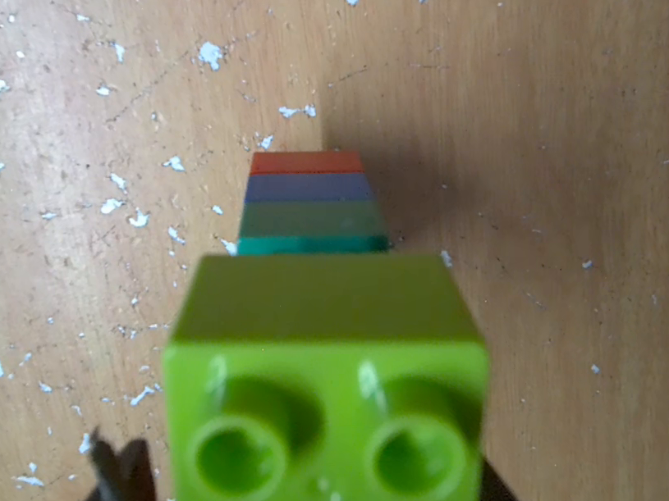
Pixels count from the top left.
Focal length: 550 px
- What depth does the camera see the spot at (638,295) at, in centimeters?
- 23.9 cm
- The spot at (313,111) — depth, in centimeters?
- 19.6 cm
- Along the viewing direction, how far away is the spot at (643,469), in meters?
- 0.276 m
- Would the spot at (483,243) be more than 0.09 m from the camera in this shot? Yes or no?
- Yes
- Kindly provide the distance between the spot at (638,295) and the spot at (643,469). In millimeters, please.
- 83 mm
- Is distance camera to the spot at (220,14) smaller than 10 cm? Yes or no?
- No
